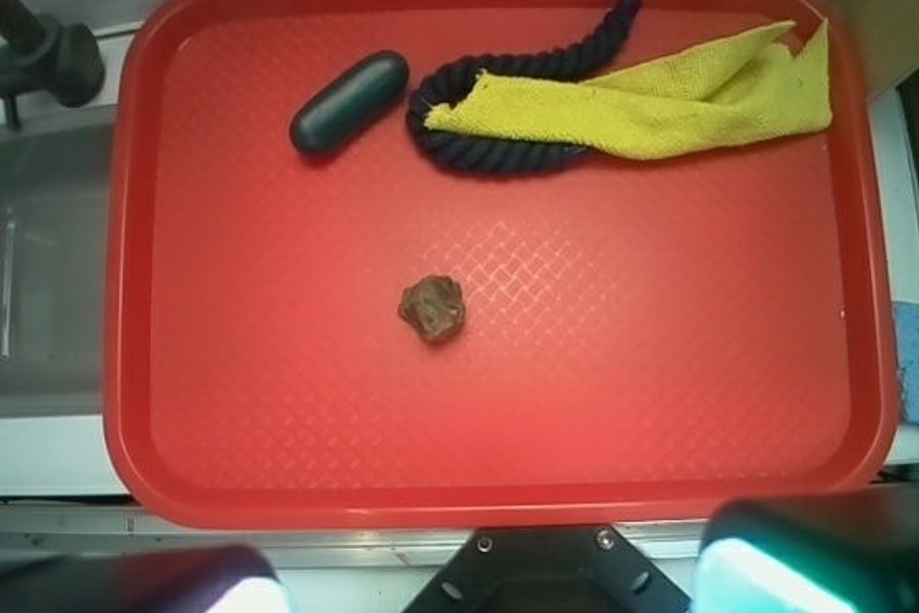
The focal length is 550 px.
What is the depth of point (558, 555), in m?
0.270
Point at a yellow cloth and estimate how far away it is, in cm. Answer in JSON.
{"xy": [663, 110], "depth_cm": 27.6}
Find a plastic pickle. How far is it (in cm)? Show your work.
Location: (348, 103)
Endpoints: (295, 148), (404, 59)
Apparent span = √((404 - 295)² + (148 - 59)²) = 141 px
Real span ≈ 7.4 cm
Depth = focal length · real span / apparent span = 550 · 7.4 / 141 = 28.9 cm
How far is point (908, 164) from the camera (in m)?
0.306
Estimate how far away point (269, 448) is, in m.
0.282
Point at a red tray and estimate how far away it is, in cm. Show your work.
Location: (663, 431)
Endpoints: (108, 255), (885, 255)
Apparent span = 885 - 108 = 777 px
Real span ≈ 41.2 cm
Depth = focal length · real span / apparent span = 550 · 41.2 / 777 = 29.2 cm
